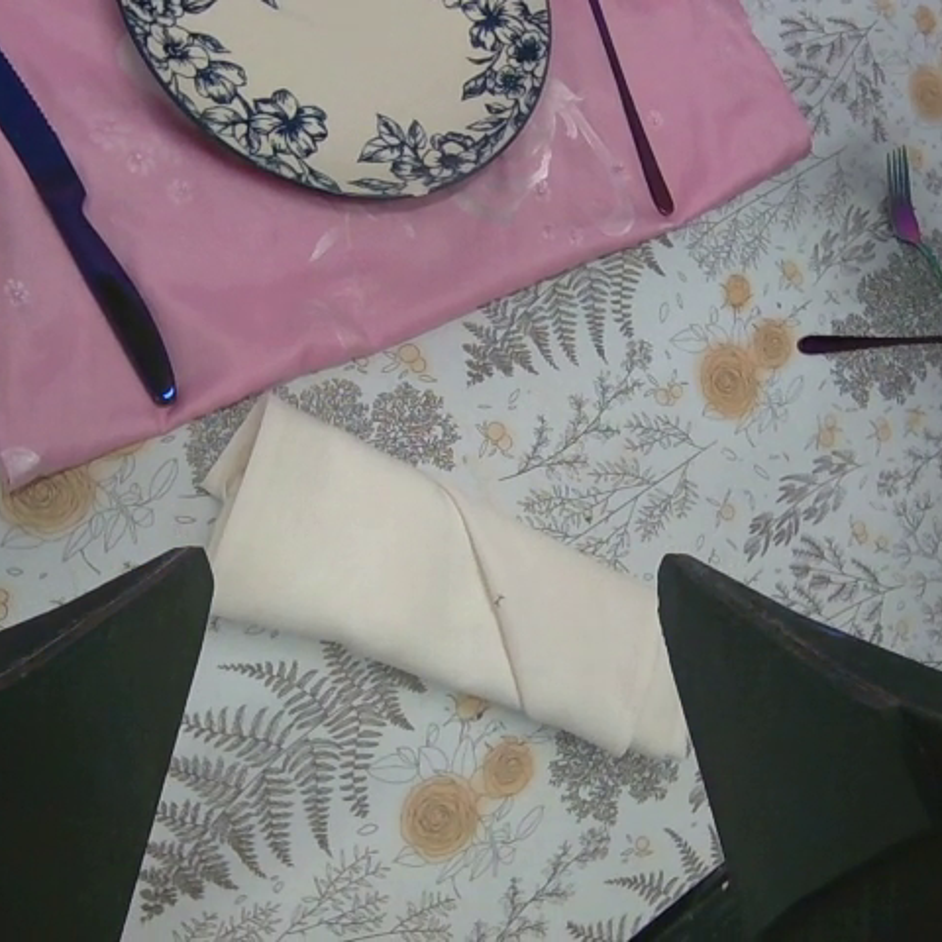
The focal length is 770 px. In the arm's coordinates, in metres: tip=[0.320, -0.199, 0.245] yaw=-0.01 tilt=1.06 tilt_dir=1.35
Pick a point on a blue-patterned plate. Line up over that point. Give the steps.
Blue-patterned plate: at (377, 99)
Going straight down, the gripper lands at: (282, 581)
Error right in the picture ≈ 0.042 m
Error up in the picture ≈ 0.240 m
Picture right, in the arm's axes = (cos(yaw), sin(yaw)) = (cos(-0.01), sin(-0.01)) = (1.000, -0.010)
Picture up, in the arm's axes = (-sin(yaw), cos(yaw)) = (0.010, 1.000)
Move = error right * picture right + error up * picture up = 0.042 * (1.000, -0.010) + 0.240 * (0.010, 1.000) = (0.044, 0.240) m
Goal = tip + move = (0.320, -0.199) + (0.044, 0.240) = (0.364, 0.041) m
Distance to move = sqrt(0.044^2 + 0.240^2) = 0.244 m
Lined up already (within 0.02 m)? 0.244 >= 0.02, so no
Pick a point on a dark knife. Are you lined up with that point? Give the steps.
Dark knife: at (6, 97)
Going straight down, the gripper lands at: (282, 581)
Error right in the picture ≈ -0.124 m
Error up in the picture ≈ 0.209 m
Picture right, in the arm's axes = (cos(yaw), sin(yaw)) = (cos(-0.01), sin(-0.01)) = (1.000, -0.010)
Picture up, in the arm's axes = (-sin(yaw), cos(yaw)) = (0.010, 1.000)
Move = error right * picture right + error up * picture up = -0.124 * (1.000, -0.010) + 0.209 * (0.010, 1.000) = (-0.122, 0.210) m
Goal = tip + move = (0.320, -0.199) + (-0.122, 0.210) = (0.198, 0.011) m
Distance to move = sqrt((-0.122)^2 + 0.210^2) = 0.243 m
Lined up (within 0.02 m)? 0.243 >= 0.02, so no
